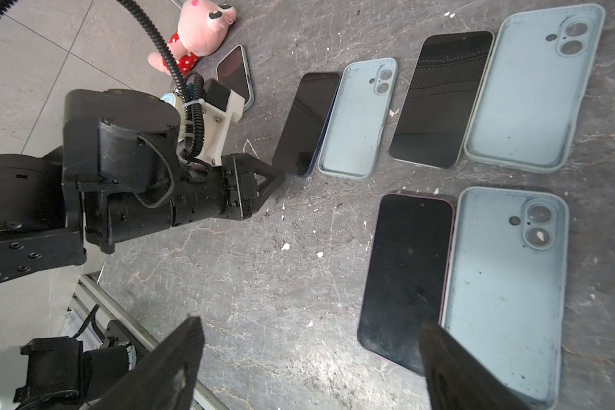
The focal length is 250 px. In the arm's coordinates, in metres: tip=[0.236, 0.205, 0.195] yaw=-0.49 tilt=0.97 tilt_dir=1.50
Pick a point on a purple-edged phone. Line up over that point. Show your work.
Purple-edged phone: pixel (407, 279)
Spot straight below the gripper: (405, 309)
Gap right in the image ≈ 0.006 m
Gap up in the image ≈ 0.023 m
Image right, in the arm's axes = (cos(yaw), sin(yaw)) = (cos(-0.49), sin(-0.49)) = (0.882, -0.471)
Image up, in the arm's axes = (-sin(yaw), cos(yaw)) = (0.471, 0.882)
Move = gap right * image right + gap up * image up = 0.006 * (0.882, -0.471) + 0.023 * (0.471, 0.882) = (0.016, 0.017) m
New position = tip + move = (0.236, 0.205) + (0.016, 0.017) = (0.252, 0.222) m
Distance to move = sqrt(0.016^2 + 0.017^2) = 0.023 m
Lined up before moving (within 0.02 m)? 0.023 >= 0.02, so no
